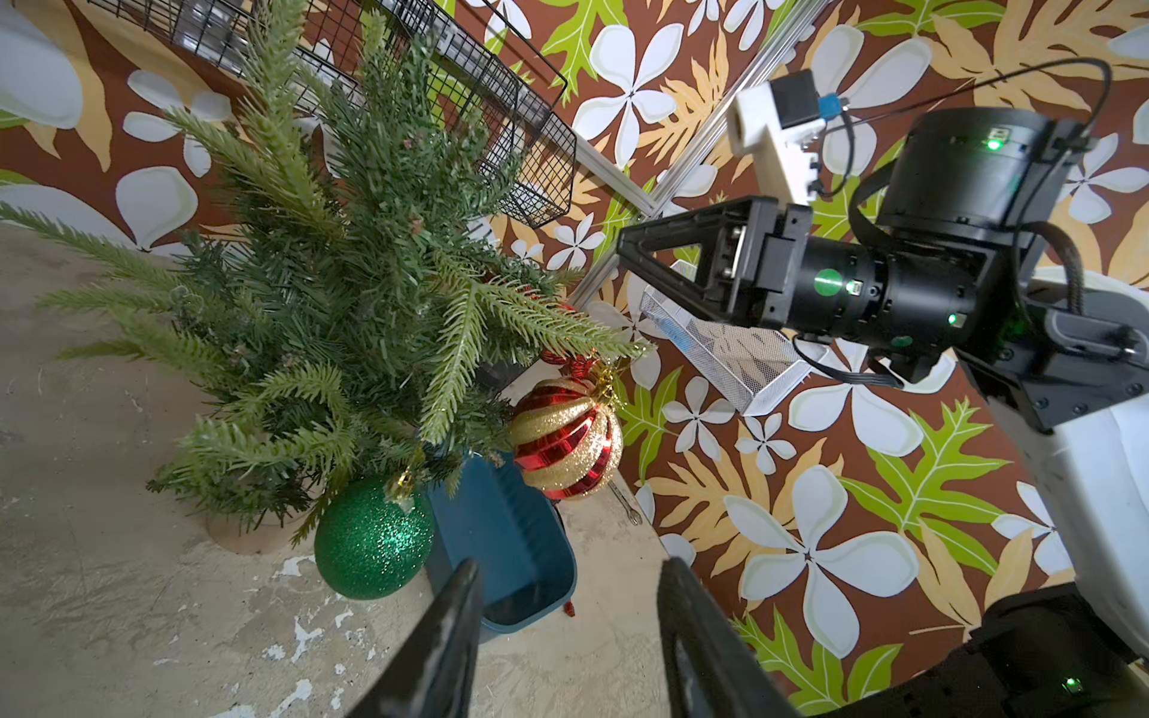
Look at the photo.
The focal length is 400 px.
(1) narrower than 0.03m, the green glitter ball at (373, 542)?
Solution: No
